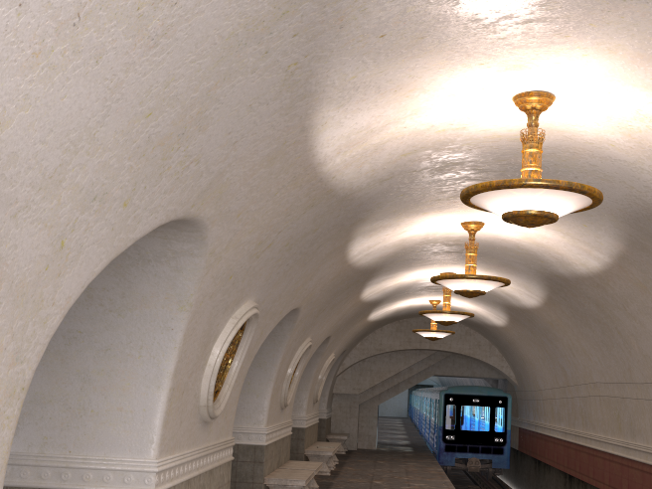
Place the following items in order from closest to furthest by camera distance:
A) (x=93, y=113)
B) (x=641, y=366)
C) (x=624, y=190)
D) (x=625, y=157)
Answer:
(x=93, y=113), (x=625, y=157), (x=624, y=190), (x=641, y=366)

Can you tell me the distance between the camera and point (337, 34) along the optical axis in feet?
15.1

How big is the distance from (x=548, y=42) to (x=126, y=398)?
406 centimetres

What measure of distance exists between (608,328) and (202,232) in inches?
344

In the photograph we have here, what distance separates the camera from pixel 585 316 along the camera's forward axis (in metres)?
13.6

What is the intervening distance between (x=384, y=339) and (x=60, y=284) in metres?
21.4

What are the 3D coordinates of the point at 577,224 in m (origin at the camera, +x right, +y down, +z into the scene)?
(2.84, -0.23, 9.84)

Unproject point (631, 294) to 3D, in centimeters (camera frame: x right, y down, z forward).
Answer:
(385, 63, 1090)

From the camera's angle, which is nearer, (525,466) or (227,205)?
(227,205)

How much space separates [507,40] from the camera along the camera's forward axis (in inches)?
210

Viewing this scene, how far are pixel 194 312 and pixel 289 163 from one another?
1.47 m

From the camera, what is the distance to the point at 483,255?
13.6 m

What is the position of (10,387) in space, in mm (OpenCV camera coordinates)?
(-1424, 647, 4040)

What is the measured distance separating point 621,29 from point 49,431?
16.6 feet

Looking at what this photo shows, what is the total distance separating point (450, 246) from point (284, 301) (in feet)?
11.9

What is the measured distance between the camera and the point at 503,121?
22.8 ft

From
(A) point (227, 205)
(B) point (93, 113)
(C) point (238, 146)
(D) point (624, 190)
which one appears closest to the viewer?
(B) point (93, 113)

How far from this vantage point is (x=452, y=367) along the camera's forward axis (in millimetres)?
27413

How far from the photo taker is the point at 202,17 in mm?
3659

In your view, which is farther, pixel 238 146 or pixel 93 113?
pixel 238 146

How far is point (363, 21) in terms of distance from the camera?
15.0 feet

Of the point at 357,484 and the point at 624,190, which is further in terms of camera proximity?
the point at 357,484

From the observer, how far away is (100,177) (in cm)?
401
